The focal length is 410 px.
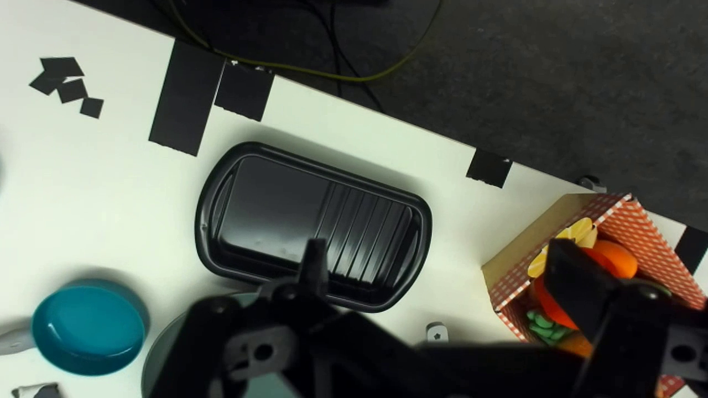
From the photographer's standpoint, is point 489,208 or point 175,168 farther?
point 489,208

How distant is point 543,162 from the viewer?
1.246 m

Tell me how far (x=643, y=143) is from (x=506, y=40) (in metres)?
0.554

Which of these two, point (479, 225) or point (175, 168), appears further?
point (479, 225)

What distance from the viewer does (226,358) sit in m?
0.091

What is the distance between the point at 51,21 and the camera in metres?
0.390

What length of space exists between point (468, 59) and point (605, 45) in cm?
40.4

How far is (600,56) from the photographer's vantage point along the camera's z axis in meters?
1.179

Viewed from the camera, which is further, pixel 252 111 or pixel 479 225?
pixel 479 225

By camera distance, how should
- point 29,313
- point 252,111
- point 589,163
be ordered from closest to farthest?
point 252,111, point 29,313, point 589,163

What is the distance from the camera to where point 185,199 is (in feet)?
1.487

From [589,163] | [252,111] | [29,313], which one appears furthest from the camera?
[589,163]

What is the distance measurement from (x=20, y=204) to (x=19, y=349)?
17.5 cm

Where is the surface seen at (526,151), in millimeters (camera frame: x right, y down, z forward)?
(520, -150, 1234)

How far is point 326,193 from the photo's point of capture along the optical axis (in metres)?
0.456

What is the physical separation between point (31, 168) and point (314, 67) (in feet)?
2.689

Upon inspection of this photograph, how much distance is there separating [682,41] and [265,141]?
1352 mm

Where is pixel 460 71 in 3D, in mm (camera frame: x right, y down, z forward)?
(301, -369, 1162)

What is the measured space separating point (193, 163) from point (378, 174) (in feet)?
0.668

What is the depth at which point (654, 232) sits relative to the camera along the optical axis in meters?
0.406

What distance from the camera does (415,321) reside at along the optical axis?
1.719ft

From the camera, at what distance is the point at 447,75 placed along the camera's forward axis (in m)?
1.162

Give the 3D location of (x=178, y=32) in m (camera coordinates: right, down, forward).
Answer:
(-0.470, -0.449, 1.083)
